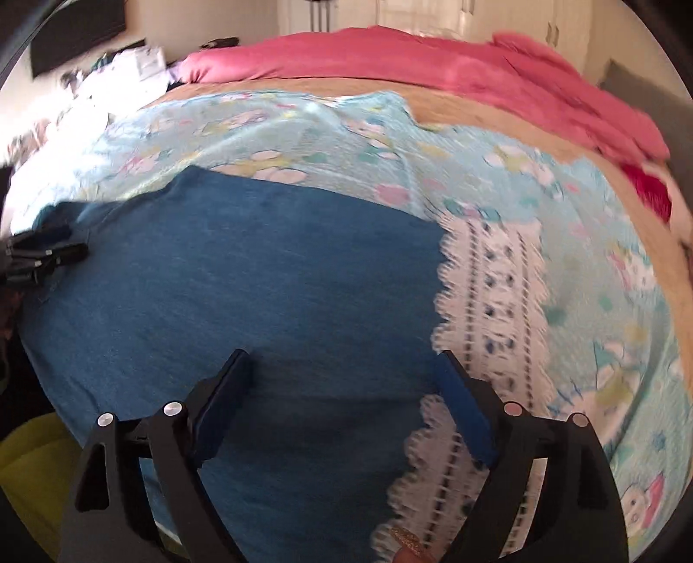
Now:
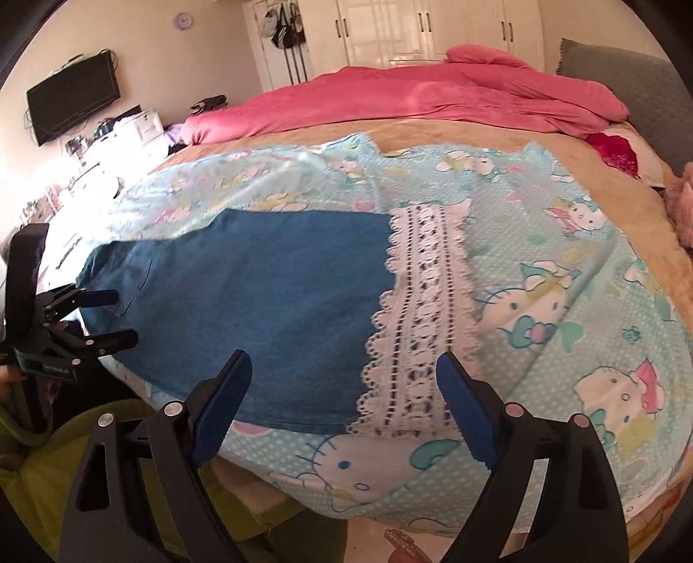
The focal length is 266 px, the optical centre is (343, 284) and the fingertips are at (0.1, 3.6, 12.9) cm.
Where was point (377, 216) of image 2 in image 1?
[419, 224]
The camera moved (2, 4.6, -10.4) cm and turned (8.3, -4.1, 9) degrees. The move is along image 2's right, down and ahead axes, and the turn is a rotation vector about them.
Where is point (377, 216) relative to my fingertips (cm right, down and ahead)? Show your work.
Match in image 1: (419, 224)
Lens distortion: small
Corrected for the turn = (419, 224) rotated by (-8.3, 4.1, -9) degrees = (430, 250)
Parallax in x = 430 - 377 = 53 px
Pixels from centre = 430 - 343 = 87 px
Depth = (focal length × move right - pixels from centre × move ahead) / parallax = (266 × 2 - 87 × (-10.4)) / 53 = (532 - (-904.8)) / 53 = 1436.8 / 53 = 27.1 cm
Right of the camera ≈ 3.6 cm
Down from the camera ≈ -7.2 cm
From the fingertips = (right, down, depth) - fingertips = (3.6, -7.2, 27.1) - (0.1, 3.6, 12.9) = (3.5, -10.8, 14.2) cm
Would the fingertips close on that exact spot? no
